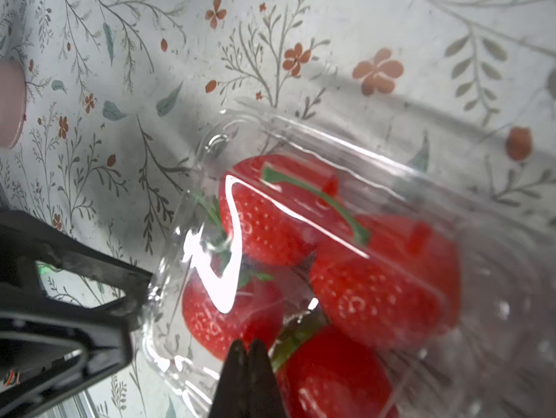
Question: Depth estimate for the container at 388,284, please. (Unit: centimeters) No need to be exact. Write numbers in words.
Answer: eight centimetres

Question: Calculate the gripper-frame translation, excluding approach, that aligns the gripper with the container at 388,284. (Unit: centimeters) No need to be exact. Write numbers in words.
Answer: four centimetres to the right, three centimetres up

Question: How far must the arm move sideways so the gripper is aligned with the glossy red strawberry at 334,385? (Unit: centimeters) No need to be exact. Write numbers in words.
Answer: two centimetres to the right

